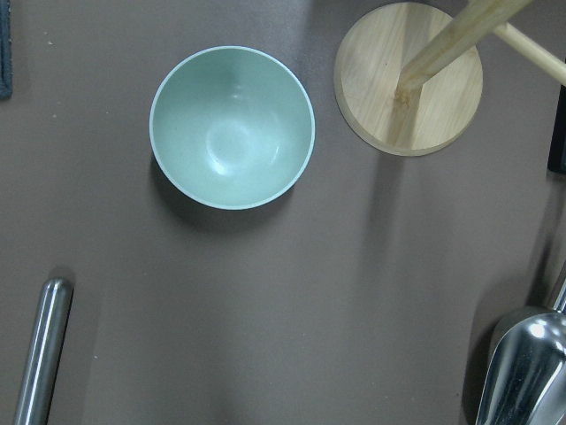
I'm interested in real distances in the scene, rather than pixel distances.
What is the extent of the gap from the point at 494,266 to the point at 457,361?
0.101 metres

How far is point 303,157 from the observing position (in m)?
0.340

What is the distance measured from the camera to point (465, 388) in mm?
402

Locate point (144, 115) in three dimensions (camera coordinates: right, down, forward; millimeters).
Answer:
(-130, -89, 380)

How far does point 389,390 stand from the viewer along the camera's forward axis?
395mm

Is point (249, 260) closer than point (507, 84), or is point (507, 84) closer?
point (249, 260)

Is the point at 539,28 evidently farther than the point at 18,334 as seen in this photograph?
Yes

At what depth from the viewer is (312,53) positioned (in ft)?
1.302

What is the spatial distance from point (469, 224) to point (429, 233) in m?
0.042

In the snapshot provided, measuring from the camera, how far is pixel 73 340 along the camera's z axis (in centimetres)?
36.9

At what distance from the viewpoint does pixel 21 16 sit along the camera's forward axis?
1.222 feet

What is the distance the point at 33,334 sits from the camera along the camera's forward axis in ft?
1.149

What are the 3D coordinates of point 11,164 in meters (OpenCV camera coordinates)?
(-0.246, -0.042, 0.368)

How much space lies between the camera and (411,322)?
1.309 feet

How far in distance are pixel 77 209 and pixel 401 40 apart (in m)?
0.344

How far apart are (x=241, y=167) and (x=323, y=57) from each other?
13.6 centimetres
